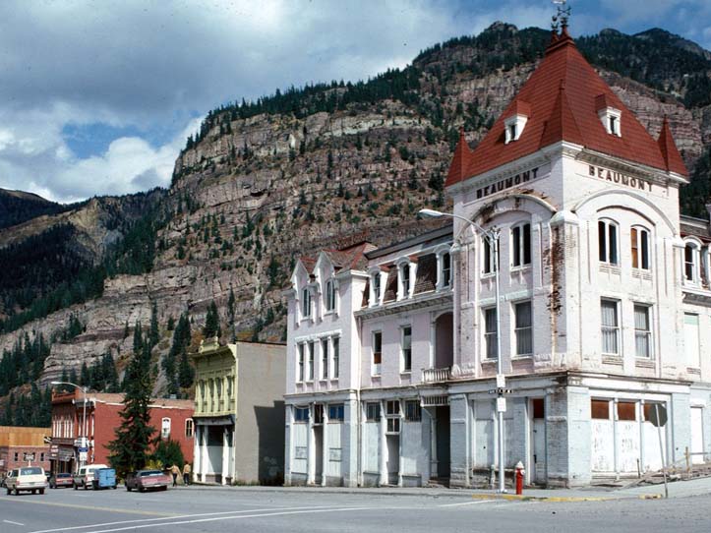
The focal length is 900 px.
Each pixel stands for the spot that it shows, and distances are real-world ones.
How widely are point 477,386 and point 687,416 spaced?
8.76 m

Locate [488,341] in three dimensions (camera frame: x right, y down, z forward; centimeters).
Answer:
(572, 324, 3894)

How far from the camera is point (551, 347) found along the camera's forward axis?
35080 mm

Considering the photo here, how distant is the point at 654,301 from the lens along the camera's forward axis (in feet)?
124

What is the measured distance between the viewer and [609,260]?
36.8 metres

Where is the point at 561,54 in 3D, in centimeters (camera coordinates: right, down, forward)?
(925, -953, 4072)

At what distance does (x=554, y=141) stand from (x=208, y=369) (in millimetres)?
38016

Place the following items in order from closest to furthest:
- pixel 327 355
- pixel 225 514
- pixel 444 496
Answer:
1. pixel 225 514
2. pixel 444 496
3. pixel 327 355

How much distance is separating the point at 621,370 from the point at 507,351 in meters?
4.50

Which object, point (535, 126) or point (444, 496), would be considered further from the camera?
point (535, 126)

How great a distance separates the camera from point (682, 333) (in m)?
38.6

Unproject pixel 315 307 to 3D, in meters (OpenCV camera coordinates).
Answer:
(-2.38, 2.41, 53.29)

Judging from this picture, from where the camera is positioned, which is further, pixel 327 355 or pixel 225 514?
pixel 327 355

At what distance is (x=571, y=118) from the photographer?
119ft

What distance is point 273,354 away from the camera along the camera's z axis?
212ft

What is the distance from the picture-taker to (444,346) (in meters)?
43.8

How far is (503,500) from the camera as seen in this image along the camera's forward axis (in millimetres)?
28691

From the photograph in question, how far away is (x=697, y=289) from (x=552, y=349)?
31.2 ft

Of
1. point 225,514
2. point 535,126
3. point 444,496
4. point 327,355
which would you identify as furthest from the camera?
point 327,355

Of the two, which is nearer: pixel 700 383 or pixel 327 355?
pixel 700 383

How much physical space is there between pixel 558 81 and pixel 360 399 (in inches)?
775

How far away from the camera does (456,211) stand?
41.7 meters

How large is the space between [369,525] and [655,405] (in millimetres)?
11652
